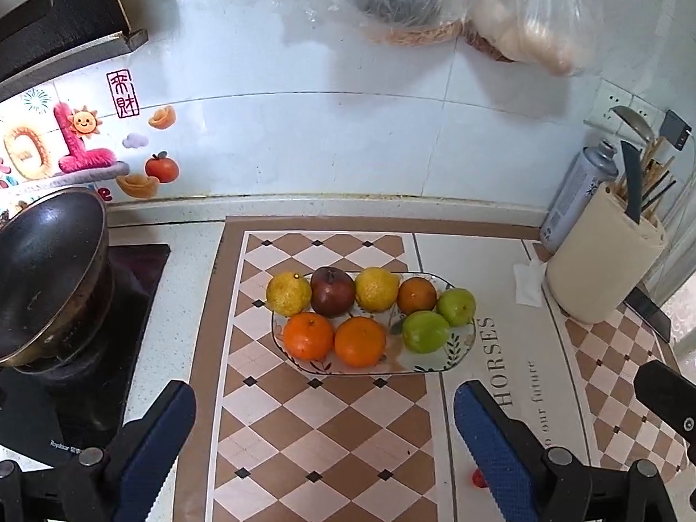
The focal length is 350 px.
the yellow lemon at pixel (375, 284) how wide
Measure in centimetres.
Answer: 5.6 centimetres
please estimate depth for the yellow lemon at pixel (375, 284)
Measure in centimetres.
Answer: 44.9 centimetres
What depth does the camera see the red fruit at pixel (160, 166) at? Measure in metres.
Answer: 0.518 metres
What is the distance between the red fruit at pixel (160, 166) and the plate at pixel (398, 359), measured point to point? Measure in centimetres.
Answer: 48.0 centimetres
